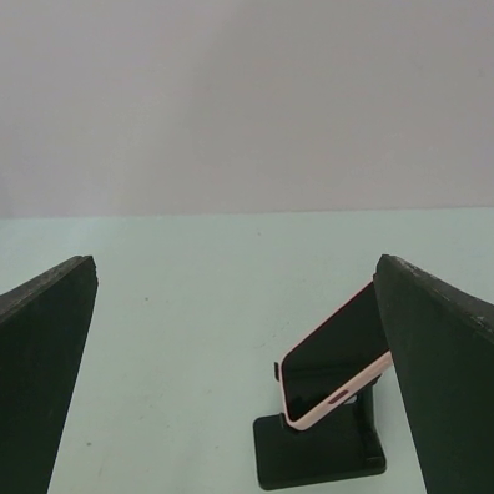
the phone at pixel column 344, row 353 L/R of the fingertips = right
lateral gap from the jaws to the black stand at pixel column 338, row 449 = 91 millimetres to the right
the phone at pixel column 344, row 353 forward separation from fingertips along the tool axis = 73 millimetres
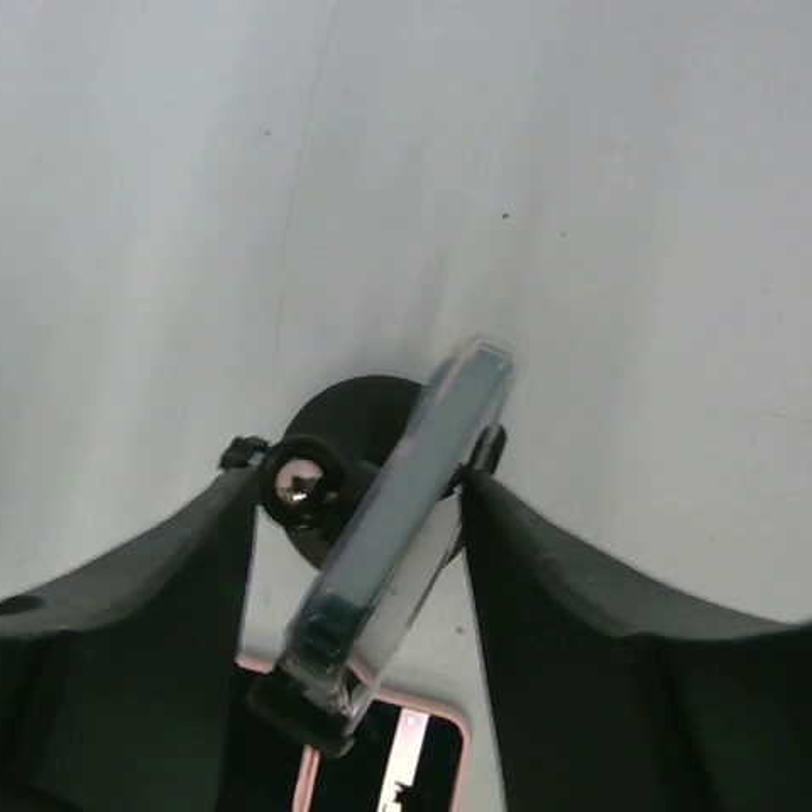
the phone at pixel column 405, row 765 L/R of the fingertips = right
